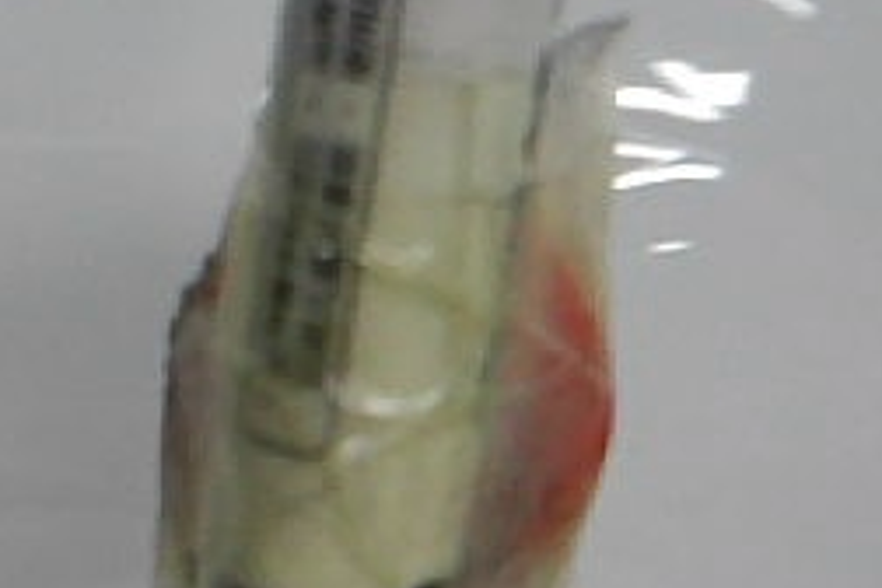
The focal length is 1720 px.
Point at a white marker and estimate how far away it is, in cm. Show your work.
Location: (341, 341)
Endpoints: (168, 462), (484, 499)
Span in pixels = √((484 - 168)² + (499 - 462)²) = 318 px
True span ≈ 1.7 cm
Distance = focal length · true span / span in pixels = 1720 · 1.7 / 318 = 9.2 cm
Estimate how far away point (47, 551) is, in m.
0.170
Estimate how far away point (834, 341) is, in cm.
17.8
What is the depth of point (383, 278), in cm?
8.4
